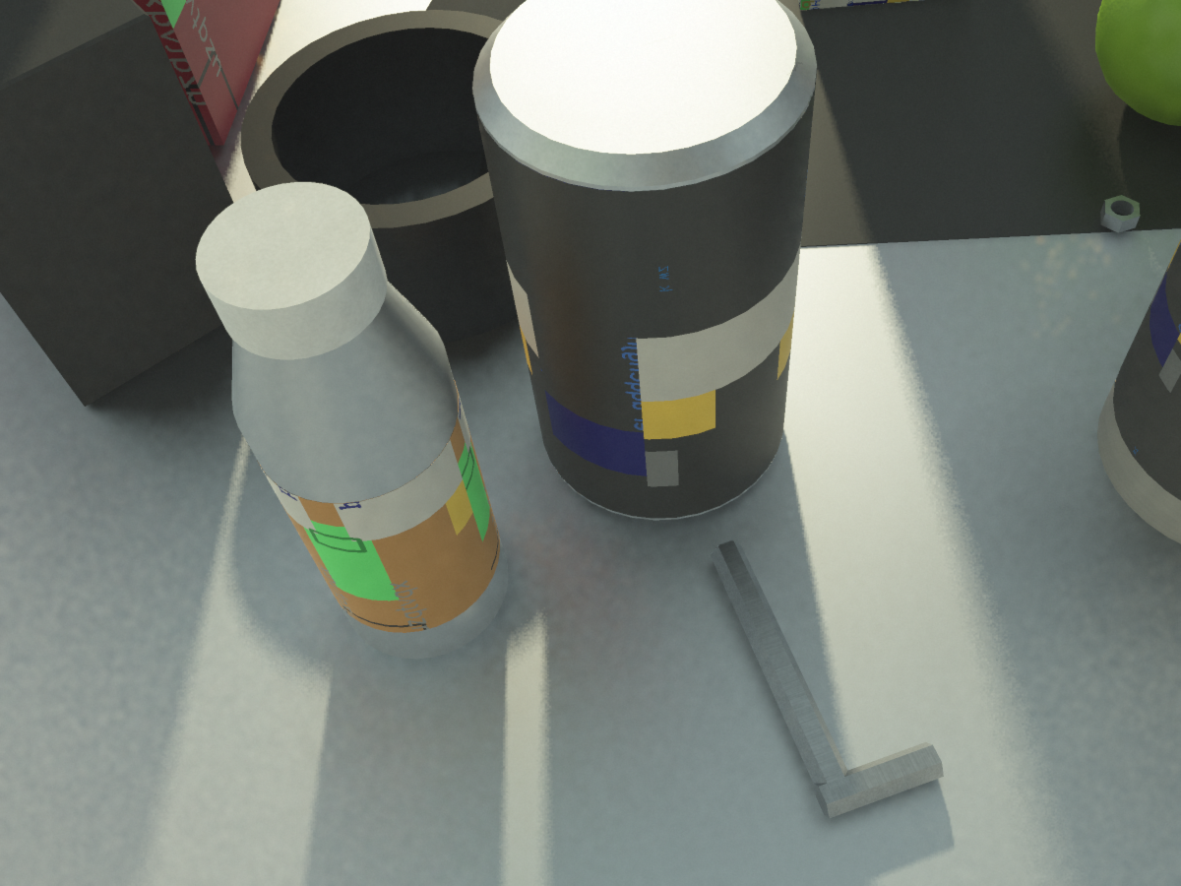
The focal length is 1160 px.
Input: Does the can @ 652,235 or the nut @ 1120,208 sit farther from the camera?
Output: the nut
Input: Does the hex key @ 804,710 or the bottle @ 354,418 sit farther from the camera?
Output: the hex key
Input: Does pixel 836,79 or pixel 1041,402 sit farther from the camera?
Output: pixel 836,79
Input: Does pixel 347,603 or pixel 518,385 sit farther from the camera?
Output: pixel 518,385
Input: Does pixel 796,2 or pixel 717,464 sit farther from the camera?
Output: pixel 796,2
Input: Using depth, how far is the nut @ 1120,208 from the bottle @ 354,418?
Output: around 25.3 cm
